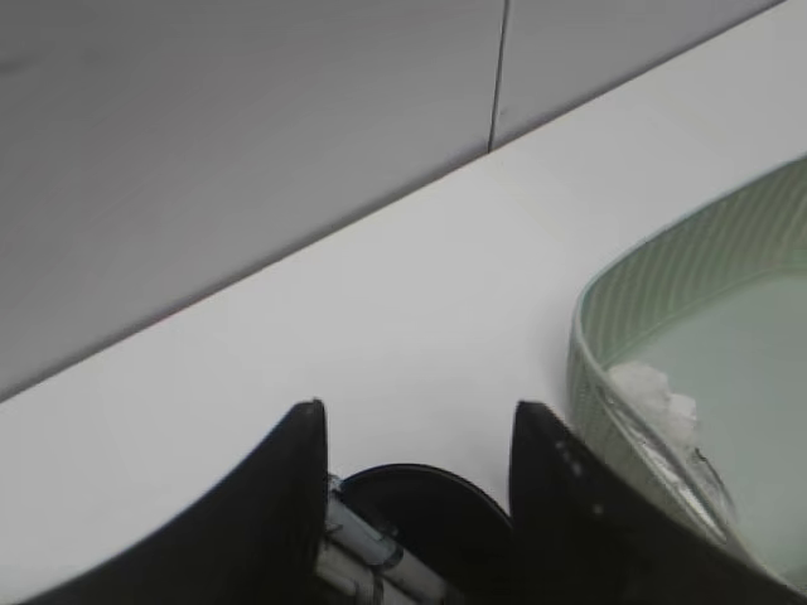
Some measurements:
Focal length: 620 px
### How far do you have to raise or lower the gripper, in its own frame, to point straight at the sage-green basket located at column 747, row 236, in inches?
Down by 0.8 inches.

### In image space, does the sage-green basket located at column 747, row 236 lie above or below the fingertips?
Above.

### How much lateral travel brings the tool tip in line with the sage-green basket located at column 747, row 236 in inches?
Right by 6.9 inches.

